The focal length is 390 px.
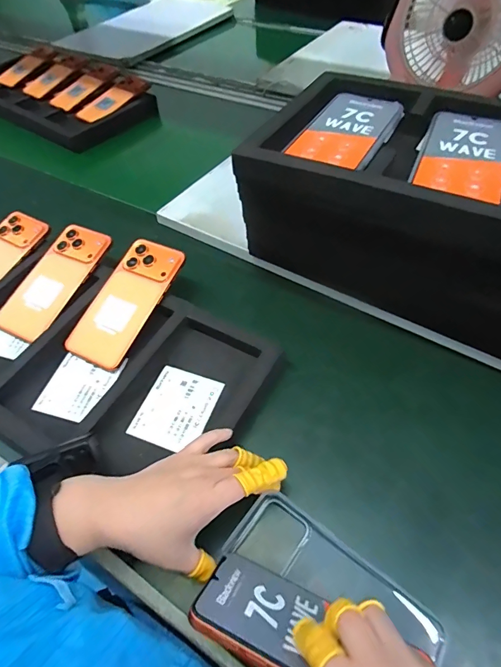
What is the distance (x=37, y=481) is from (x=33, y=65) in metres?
1.084

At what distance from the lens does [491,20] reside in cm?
62.7

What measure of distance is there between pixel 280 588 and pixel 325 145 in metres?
0.391

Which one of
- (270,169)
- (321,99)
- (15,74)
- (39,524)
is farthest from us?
(15,74)

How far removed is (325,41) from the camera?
3.414ft

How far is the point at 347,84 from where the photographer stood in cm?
45.2

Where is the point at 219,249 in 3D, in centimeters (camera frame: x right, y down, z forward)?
(-4.4, -11.9, 55.2)

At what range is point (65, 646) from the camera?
214mm

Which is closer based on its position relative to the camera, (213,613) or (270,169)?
(213,613)

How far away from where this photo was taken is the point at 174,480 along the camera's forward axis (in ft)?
0.999

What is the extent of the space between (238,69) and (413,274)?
111.2 centimetres

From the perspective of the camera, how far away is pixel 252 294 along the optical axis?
1.636 ft

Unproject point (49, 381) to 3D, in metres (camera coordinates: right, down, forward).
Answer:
(-0.222, 0.053, 0.432)

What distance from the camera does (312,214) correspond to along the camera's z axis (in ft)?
1.291

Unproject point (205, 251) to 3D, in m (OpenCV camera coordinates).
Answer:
(-0.064, -0.117, 0.557)

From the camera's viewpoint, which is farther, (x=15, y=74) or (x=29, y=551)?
(x=15, y=74)

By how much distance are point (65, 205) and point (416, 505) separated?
0.691m

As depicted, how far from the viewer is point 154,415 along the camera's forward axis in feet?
1.317

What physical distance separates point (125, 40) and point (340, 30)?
2.029ft

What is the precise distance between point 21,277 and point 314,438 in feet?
1.378

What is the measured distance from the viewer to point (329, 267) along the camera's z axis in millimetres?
457

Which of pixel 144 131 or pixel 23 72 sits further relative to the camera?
pixel 23 72

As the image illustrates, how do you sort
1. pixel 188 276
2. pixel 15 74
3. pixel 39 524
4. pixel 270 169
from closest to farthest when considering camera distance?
pixel 39 524, pixel 270 169, pixel 188 276, pixel 15 74
